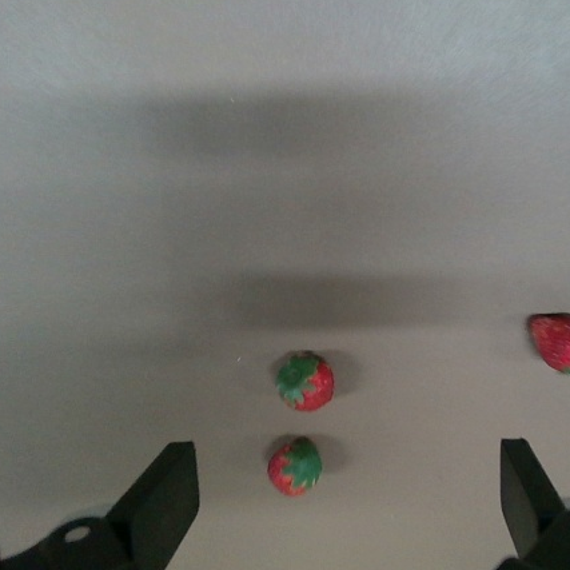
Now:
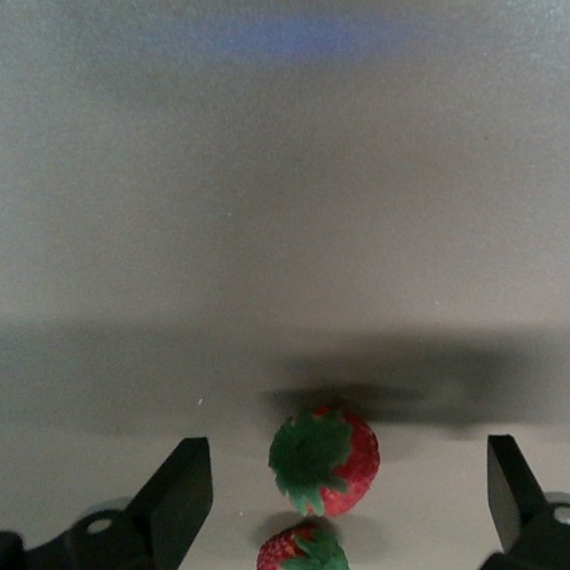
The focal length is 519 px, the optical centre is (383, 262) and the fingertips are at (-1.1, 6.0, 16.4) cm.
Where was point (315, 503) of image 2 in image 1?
[300, 398]
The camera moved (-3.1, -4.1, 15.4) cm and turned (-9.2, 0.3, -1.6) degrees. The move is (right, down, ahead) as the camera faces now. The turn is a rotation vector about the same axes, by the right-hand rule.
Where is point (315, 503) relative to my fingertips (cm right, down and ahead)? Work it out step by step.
In image 1: (300, 398)
Lens distortion: small
Without the rotation = (300, 398) rotated by (9.2, -0.3, 1.6) degrees = (297, 310)
Parallax in y = 310 - 503 = -193 px
Pixels from centre = 310 - 262 = 48 px
Depth = (focal length × move down - pixels from centre × move ahead) / parallax = (519 × (-4.1) - 48 × 15.4) / (-193) = (-2127.9 - 739.2) / (-193) = -2867.1 / (-193) = 14.9 cm
Right of the camera = (x - centre x) × depth / focal length = (315 - 383) × 14.9 / 519 = -2.0 cm
Down from the camera = (y - centre y) × depth / focal length = (503 - 262) × 14.9 / 519 = 6.9 cm
Offset = (right, down, depth) - fingertips = (-2.0, 6.9, 14.9) - (-1.1, 6.0, 16.4) = (-0.9, 0.9, -1.5) cm
Between the fingers? yes
